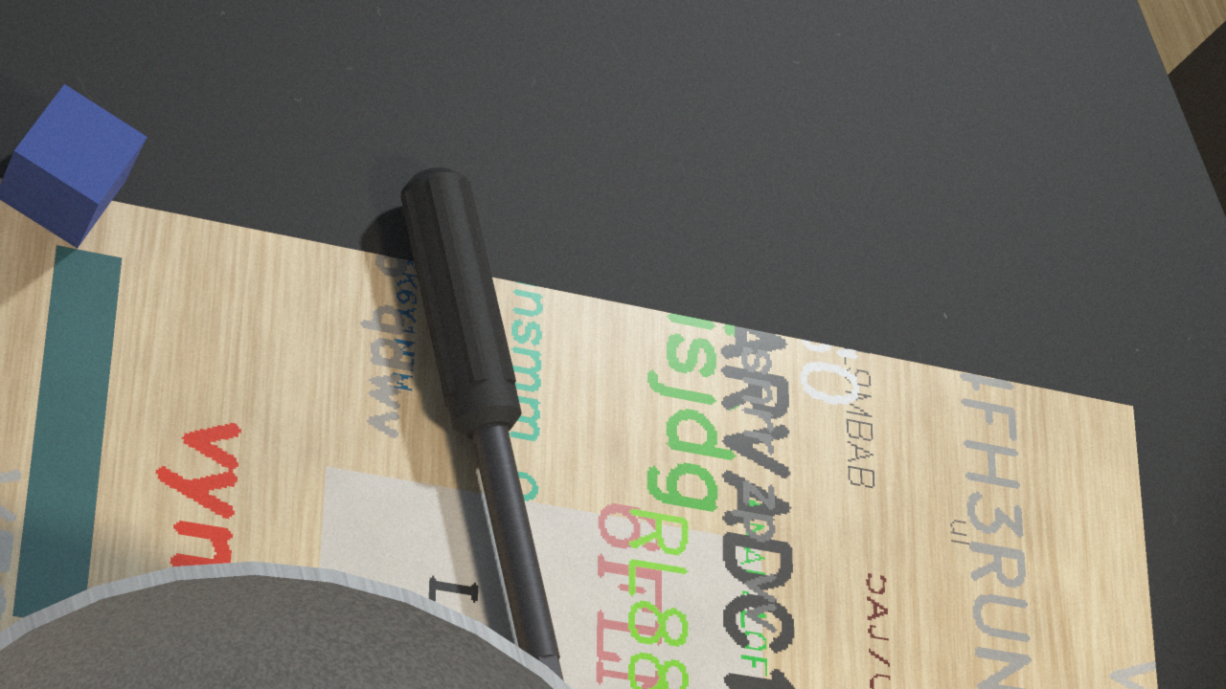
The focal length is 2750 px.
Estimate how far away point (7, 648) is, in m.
0.544
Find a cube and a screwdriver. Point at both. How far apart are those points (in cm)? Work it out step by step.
Cube: at (70, 166), depth: about 65.2 cm
Screwdriver: at (478, 381), depth: about 67.6 cm
Offset in the image plane: about 10.8 cm
Depth offset = 67.6 - 65.2 = 2.4 cm
Distance = sqrt(offset in the image plane^2 + depth offset^2) = sqrt(10.8^2 + 2.4^2) = 11.1 cm
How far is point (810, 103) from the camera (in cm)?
77.8
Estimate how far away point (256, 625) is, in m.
0.586
